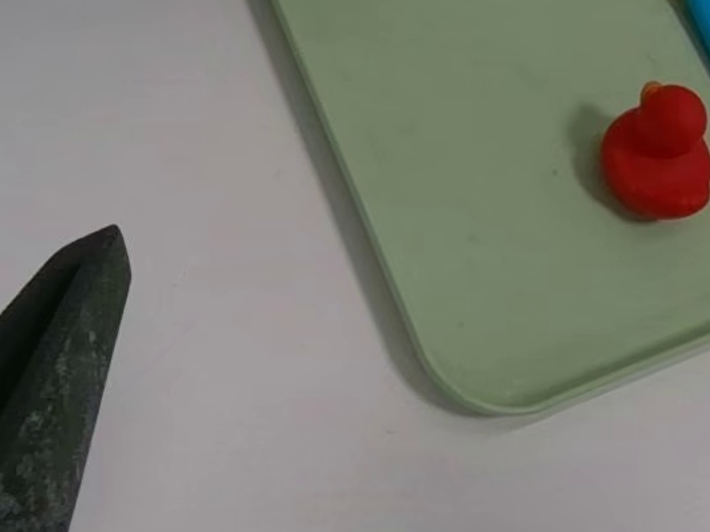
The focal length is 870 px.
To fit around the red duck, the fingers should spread 4.3 centimetres.
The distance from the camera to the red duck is 33.9 centimetres.
